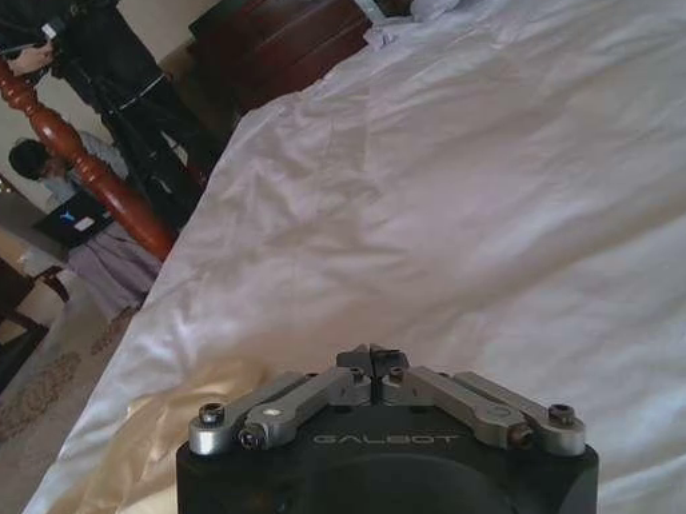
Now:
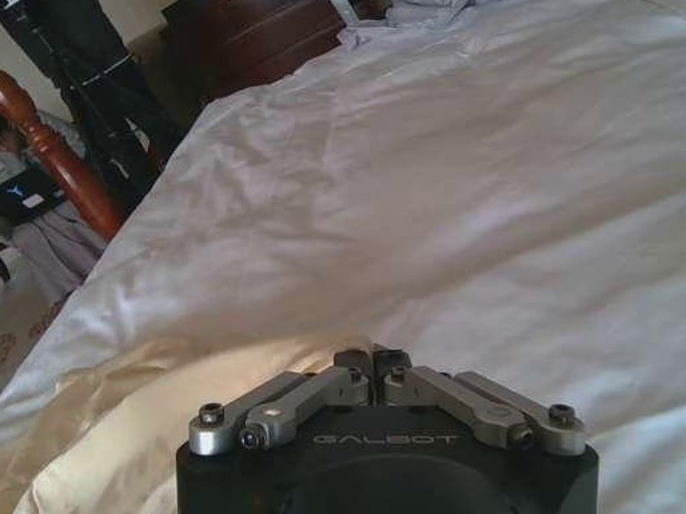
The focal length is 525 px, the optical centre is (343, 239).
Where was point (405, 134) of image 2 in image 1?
[445, 136]
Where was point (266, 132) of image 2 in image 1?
[303, 143]
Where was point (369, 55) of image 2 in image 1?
[398, 53]
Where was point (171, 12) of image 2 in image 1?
[198, 27]
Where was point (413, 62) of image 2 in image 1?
[444, 57]
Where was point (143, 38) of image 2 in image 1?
[174, 54]
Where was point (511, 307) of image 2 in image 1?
[576, 317]
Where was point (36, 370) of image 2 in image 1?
[107, 397]
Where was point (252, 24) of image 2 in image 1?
[277, 30]
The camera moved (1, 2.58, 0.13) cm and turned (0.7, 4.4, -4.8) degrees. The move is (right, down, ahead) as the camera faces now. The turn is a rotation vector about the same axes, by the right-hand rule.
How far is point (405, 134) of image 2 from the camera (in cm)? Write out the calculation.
Same point in image 1: (445, 136)
Lens distortion: small
Without the rotation = (445, 136) rotated by (-0.7, -4.4, 4.8) degrees = (411, 151)
Disparity in y = 151 - 134 = 17 px
Pixels from centre = 151 - 239 = -88 px
Depth = (focal length * move down - pixels from centre * move ahead) / disparity = (525 * 2.58 - (-88) * 0.13) / 17 = (1354.5 - (-11.44)) / 17 = 1365.94 / 17 = 80.3 cm
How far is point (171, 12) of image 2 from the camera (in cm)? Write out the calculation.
Same point in image 1: (198, 27)
Lens distortion: small
Without the rotation = (198, 27) rotated by (-0.7, -4.4, 4.8) degrees = (173, 16)
Disparity in y = 16 - 12 = 4 px, too small to triangulate
Depth ≈ 289.1 cm
